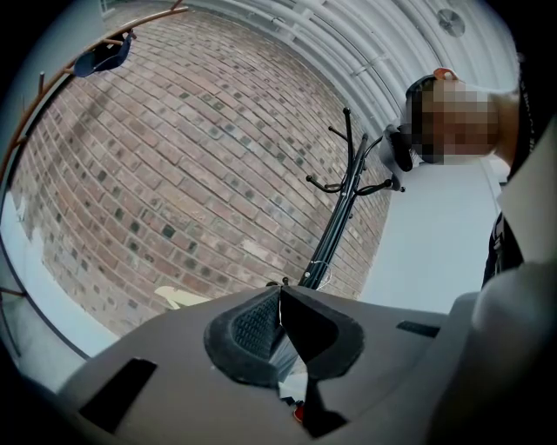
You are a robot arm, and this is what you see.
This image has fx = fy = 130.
the depth at pixel (x=367, y=169), in centimeters? Answer: About 92.7 cm.
Where along the depth axis is pixel (x=243, y=253), counting from the camera, in centimeters? Answer: About 50.9 cm.
what depth is the coat rack at (x=344, y=195) at
In centimeters, please. Answer: About 35.1 cm.
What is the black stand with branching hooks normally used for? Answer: It is normally used for hanging up things like coats and hats.
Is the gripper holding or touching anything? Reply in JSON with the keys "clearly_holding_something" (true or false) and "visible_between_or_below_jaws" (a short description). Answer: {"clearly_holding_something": false, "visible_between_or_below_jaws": "a small white and red item, not clearly identifiable"}
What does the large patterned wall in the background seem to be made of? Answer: It seems to be made of bricks.
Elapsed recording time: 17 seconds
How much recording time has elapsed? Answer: 17 seconds
